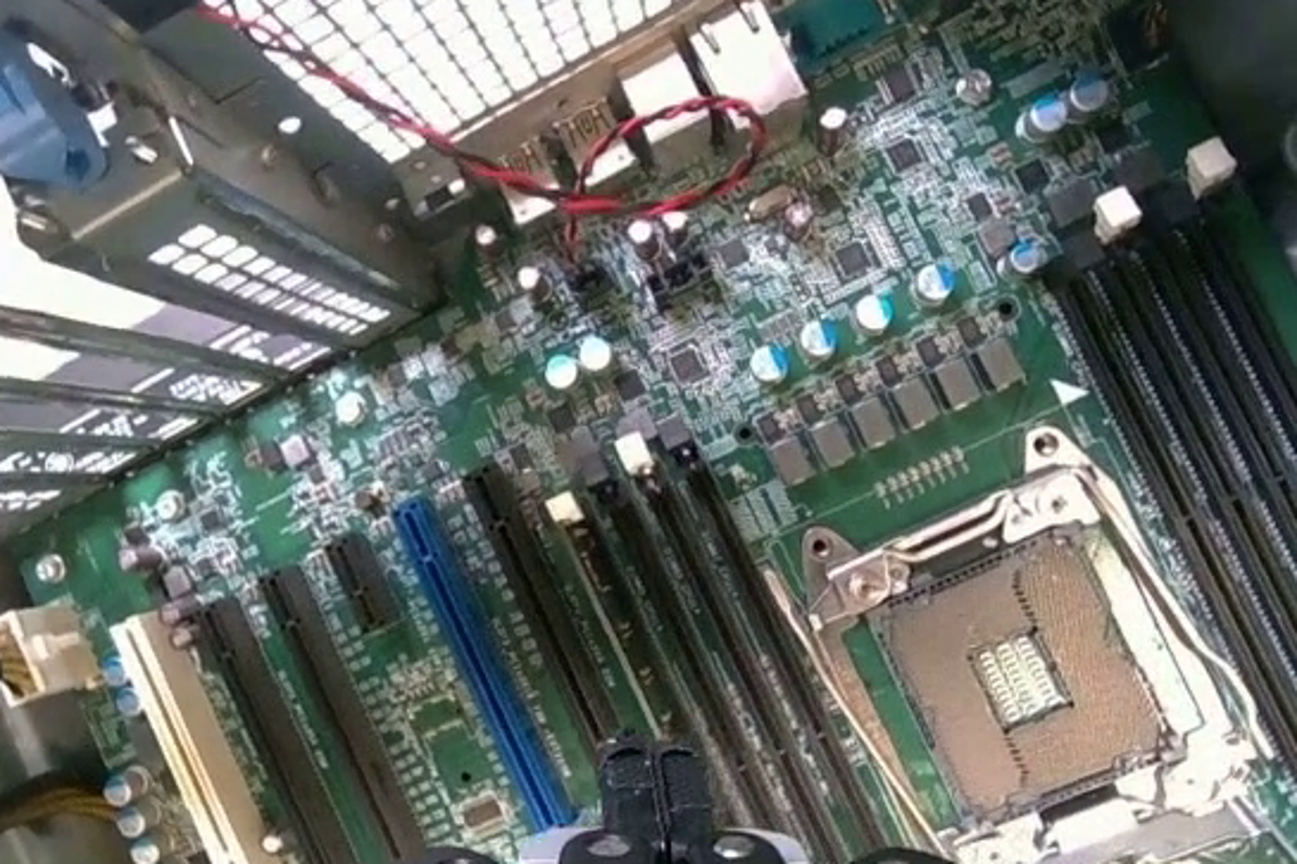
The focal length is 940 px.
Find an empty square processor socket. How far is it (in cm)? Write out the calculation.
Pixel: (1019, 670)
Opposite edges: (962, 509), (1113, 858)
Size in the image = √((1113 - 962)² + (858 - 509)²) = 380 px
Physical size ≈ 8.5 cm
Distance = focal length · physical size / size in the image = 940 · 8.5 / 380 = 21.0 cm
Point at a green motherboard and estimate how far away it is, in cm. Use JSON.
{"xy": [817, 289], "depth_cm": 22.5}
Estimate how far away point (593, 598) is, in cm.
23.5
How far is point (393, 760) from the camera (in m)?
0.249
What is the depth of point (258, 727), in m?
0.243
